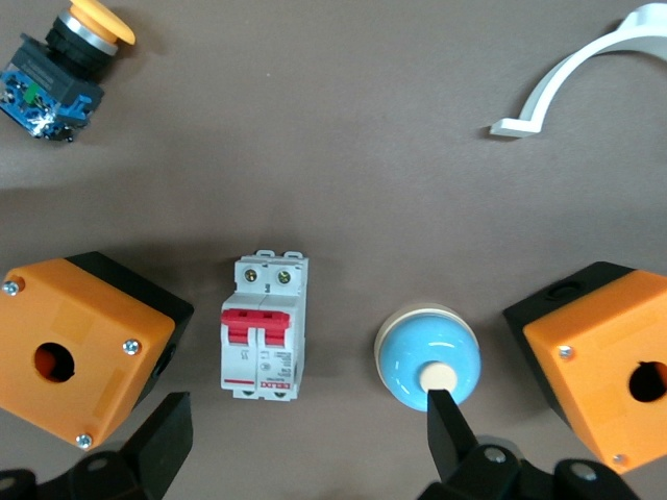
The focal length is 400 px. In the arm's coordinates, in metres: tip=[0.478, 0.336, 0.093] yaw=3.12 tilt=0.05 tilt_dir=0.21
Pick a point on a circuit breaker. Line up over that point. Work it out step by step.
Circuit breaker: at (264, 339)
Spot straight below the gripper: (325, 324)
Offset right in the picture: about -0.024 m
Offset up in the picture: about 0.014 m (measured in the arm's xy plane; from this camera angle, the point appears below the landing spot)
Picture right, in the arm's axes = (cos(yaw), sin(yaw)) = (cos(3.12), sin(3.12)) = (-1.000, 0.022)
Picture up, in the arm's axes = (-sin(yaw), cos(yaw)) = (-0.022, -1.000)
Move = offset right * picture right + offset up * picture up = -0.024 * (-1.000, 0.022) + 0.014 * (-0.022, -1.000) = (0.024, -0.015) m
New position = tip + move = (0.478, 0.336) + (0.024, -0.015) = (0.502, 0.321) m
Distance to move = sqrt(0.024^2 + (-0.015)^2) = 0.028 m
Lined up before the move (within 0.02 m)? 0.028 >= 0.02, so no
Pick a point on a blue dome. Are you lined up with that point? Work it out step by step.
Blue dome: at (428, 354)
Spot straight below the gripper: (325, 324)
Offset right in the picture: about 0.059 m
Offset up in the picture: about -0.005 m
Picture right, in the arm's axes = (cos(yaw), sin(yaw)) = (cos(3.12), sin(3.12)) = (-1.000, 0.022)
Picture up, in the arm's axes = (-sin(yaw), cos(yaw)) = (-0.022, -1.000)
Move = offset right * picture right + offset up * picture up = 0.059 * (-1.000, 0.022) + (-0.005) * (-0.022, -1.000) = (-0.059, 0.006) m
New position = tip + move = (0.478, 0.336) + (-0.059, 0.006) = (0.419, 0.342) m
Distance to move = sqrt((-0.059)^2 + 0.006^2) = 0.059 m
Lined up (within 0.02 m)? 0.059 >= 0.02, so no
